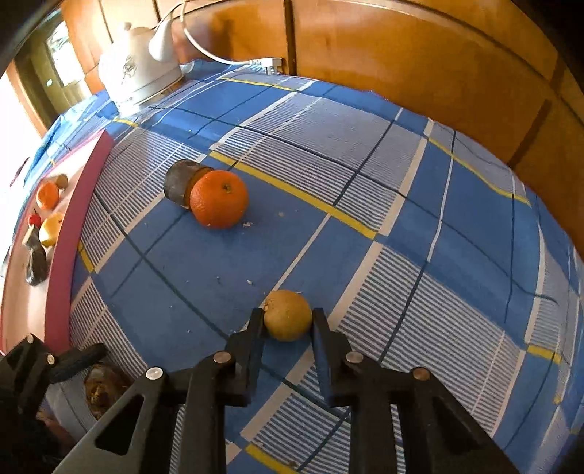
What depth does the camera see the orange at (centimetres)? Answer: 12.9 centimetres
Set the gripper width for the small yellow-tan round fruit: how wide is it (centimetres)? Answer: 2.3 centimetres
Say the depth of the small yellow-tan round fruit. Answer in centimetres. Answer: 10.2 centimetres
